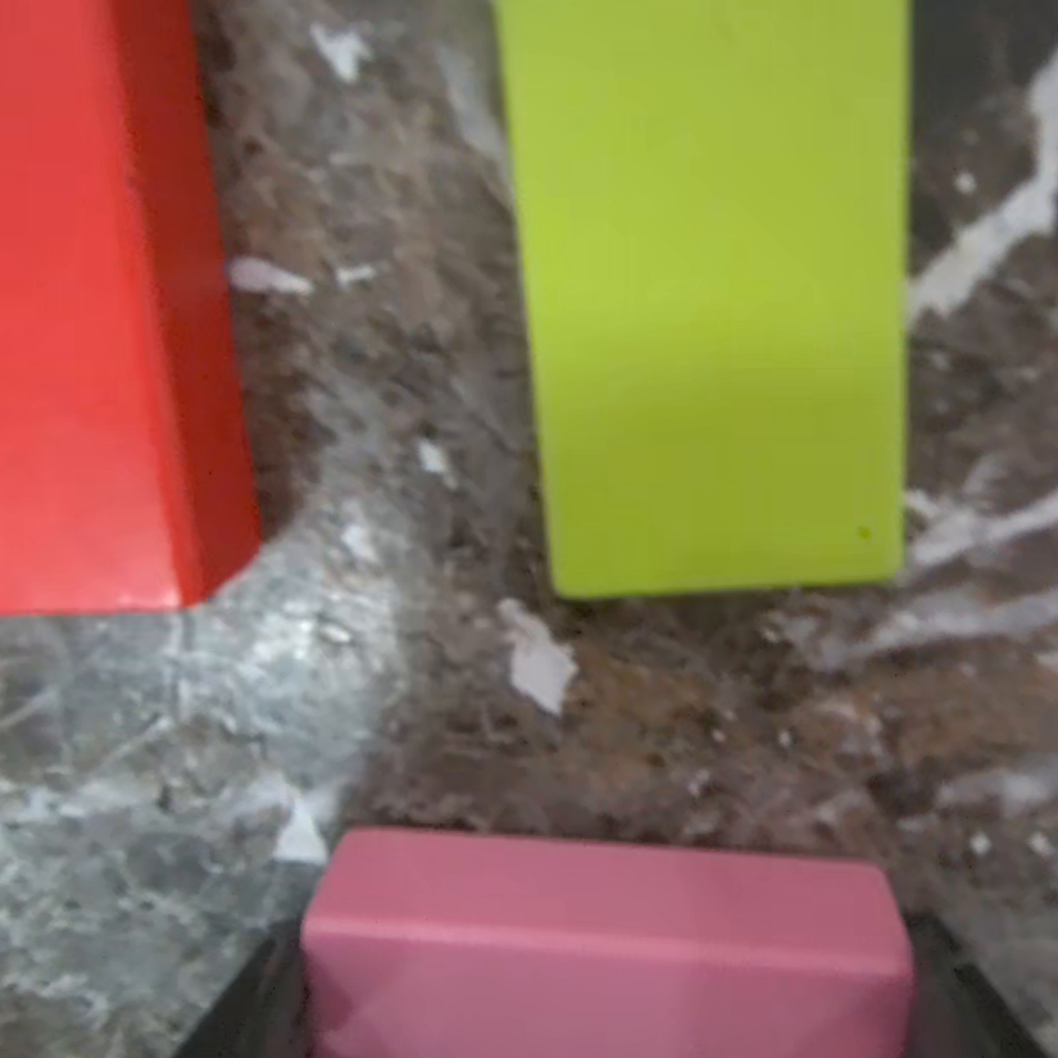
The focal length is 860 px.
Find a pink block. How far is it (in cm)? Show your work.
Location: (612, 1011)
Endpoints: (309, 988), (904, 1033)
Size in the image = √((904 - 309)² + (1033 - 988)²) = 597 px
True size ≈ 5.8 cm
Depth = focal length · true size / size in the image = 860 · 5.8 / 597 = 8.4 cm
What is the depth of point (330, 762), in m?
0.097
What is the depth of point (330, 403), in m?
0.087
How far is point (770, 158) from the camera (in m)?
0.065
